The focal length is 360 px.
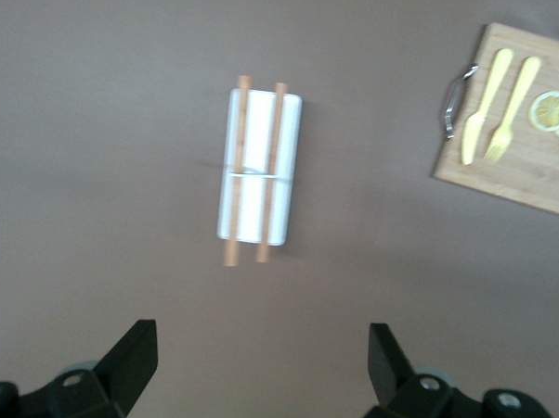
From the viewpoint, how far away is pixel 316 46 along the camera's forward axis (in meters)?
0.541

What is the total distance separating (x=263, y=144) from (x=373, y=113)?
178mm

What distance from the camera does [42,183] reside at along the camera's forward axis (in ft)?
1.945

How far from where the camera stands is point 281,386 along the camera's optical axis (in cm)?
64.1

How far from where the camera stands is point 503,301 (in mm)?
598

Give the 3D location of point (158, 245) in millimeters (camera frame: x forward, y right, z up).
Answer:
(604, -202, -60)

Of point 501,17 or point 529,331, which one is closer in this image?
point 501,17

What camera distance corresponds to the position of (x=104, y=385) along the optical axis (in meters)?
0.115

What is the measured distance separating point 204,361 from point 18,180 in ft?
1.436

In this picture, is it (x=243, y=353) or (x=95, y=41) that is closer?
(x=95, y=41)

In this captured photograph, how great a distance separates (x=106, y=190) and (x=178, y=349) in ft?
0.991

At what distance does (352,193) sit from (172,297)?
35.2 cm

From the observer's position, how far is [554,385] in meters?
0.618

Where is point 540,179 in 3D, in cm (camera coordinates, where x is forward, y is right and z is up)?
(54.9, 40.8, 4.6)

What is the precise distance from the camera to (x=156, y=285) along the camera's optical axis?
61.7cm

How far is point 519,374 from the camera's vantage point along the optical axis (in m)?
0.619

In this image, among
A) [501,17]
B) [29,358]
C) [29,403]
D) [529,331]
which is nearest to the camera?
[29,403]

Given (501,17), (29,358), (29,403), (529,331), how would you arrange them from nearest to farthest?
(29,403) → (501,17) → (529,331) → (29,358)

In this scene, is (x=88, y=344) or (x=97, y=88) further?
(x=88, y=344)

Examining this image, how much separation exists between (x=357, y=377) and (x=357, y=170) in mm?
367

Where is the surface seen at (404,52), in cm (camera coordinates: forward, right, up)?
(53.8, 18.9, 23.8)

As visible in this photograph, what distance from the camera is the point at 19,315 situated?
0.635 m

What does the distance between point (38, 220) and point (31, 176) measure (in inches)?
2.88
